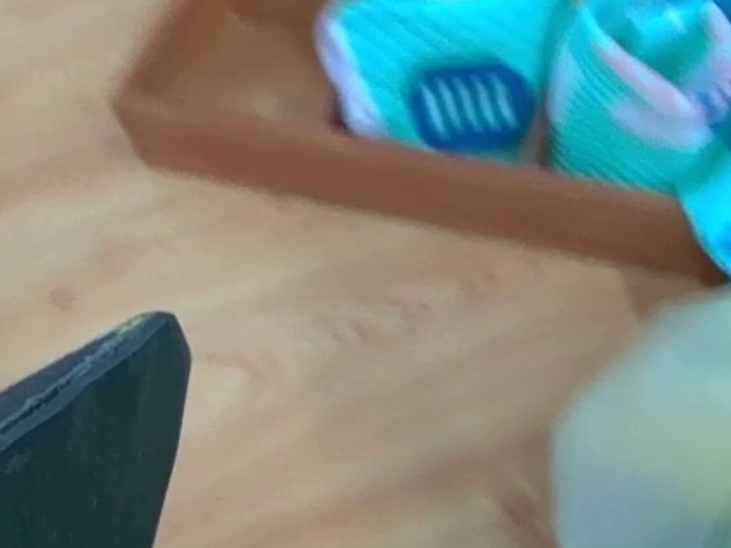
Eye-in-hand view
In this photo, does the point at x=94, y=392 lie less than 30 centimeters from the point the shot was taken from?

yes

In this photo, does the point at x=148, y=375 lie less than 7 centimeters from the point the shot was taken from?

no

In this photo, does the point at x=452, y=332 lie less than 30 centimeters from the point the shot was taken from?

no

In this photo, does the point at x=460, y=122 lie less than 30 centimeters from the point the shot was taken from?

no

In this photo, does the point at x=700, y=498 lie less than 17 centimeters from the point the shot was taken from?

no

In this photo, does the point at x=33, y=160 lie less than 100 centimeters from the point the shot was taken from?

yes

